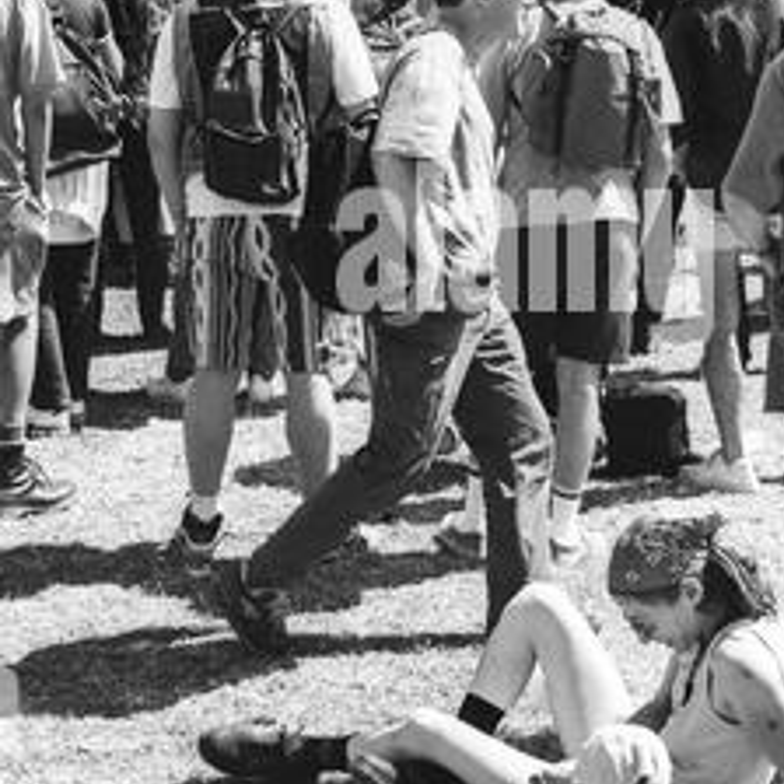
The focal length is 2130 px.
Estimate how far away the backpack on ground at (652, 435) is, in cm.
619.1
